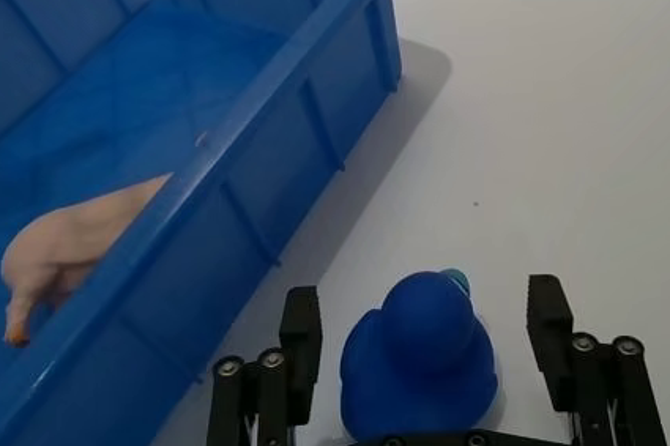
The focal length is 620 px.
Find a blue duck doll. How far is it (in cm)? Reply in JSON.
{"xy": [416, 353], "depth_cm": 16.3}
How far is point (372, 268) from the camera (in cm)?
22.5
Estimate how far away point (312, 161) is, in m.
0.231
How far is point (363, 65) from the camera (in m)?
0.246
